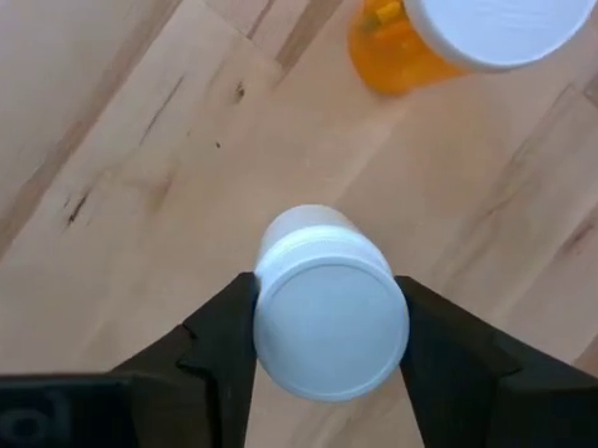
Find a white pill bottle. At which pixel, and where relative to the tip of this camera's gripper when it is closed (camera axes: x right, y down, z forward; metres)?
[328,316], offset (-0.003, 0.000, -0.023)

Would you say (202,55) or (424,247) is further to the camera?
(424,247)

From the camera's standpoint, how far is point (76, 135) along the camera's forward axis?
0.459ft

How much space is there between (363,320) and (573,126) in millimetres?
137

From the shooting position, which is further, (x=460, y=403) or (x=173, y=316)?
(x=173, y=316)

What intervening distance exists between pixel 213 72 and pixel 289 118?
0.031m

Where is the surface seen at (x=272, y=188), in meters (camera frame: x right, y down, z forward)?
(-0.010, -0.013, 0.152)

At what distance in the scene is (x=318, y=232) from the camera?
3.97 inches

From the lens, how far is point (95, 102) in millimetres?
139

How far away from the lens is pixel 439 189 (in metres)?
0.161

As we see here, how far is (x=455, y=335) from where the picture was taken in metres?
0.073

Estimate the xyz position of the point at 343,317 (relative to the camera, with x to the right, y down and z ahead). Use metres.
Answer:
(0.010, 0.020, 0.087)

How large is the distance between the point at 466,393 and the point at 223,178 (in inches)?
4.26

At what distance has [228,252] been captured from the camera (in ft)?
0.505

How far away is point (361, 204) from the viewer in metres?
0.158

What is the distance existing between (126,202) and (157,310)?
1.69 inches

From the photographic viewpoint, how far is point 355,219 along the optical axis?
15.8cm

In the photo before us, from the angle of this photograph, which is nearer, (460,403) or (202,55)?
(460,403)
